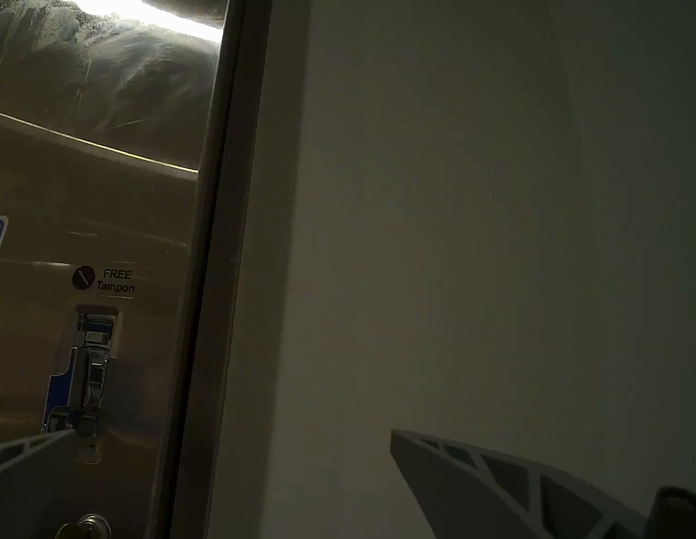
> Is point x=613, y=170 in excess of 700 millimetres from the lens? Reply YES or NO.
NO.
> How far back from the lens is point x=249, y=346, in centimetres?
Roughly 31.8 centimetres.
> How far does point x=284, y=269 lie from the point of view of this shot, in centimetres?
Roughly 33.9 centimetres.
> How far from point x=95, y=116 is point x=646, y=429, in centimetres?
Roughly 43.9 centimetres.
